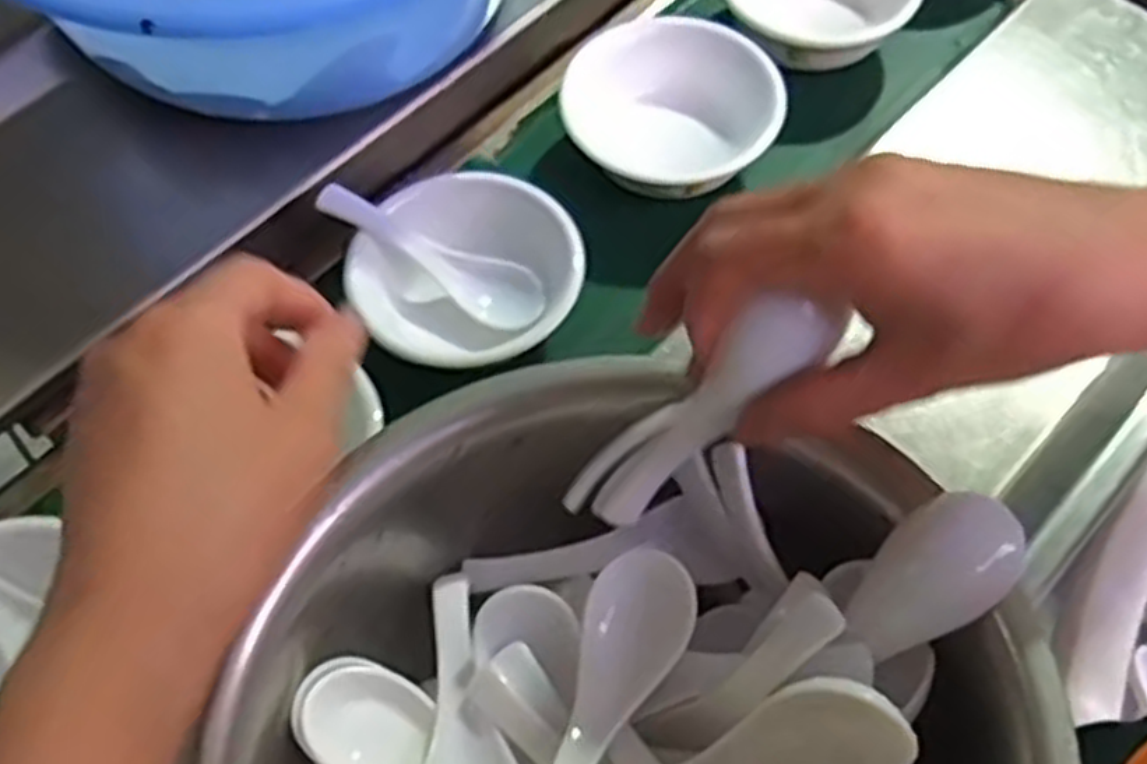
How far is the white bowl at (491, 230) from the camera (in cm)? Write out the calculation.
Edge pixels: (343, 269), (586, 269)
Actual size ≈ 12.1 cm
Size in pixels = 586 − 343 = 243 px
Focal length ≈ 1000 px
Distance from the camera = focal length × actual size / size in pixels = 1000 × 12.1 / 243 = 49.8 cm
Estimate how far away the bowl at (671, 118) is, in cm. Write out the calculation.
Edge pixels: (557, 104), (787, 104)
Actual size ≈ 12.4 cm
Size in pixels = 787 − 557 = 230 px
Distance from the camera = focal length × actual size / size in pixels = 1000 × 12.4 / 230 = 53.9 cm
